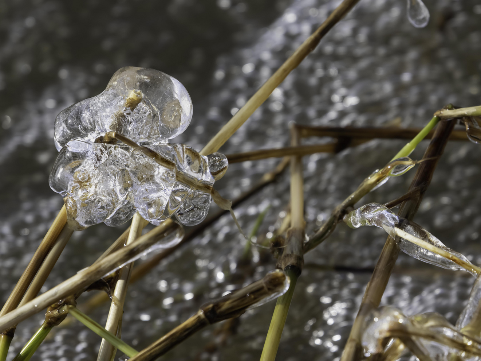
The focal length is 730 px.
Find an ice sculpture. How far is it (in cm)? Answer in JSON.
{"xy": [133, 154], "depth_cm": 25.1}
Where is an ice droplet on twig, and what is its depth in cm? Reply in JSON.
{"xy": [129, 109], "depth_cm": 25.4}
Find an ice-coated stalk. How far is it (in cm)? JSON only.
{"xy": [219, 311], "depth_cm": 22.4}
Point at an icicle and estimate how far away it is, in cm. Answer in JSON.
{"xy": [410, 229], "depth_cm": 24.7}
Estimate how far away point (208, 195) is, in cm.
26.0
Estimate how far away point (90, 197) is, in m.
0.253
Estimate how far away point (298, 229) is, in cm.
28.2
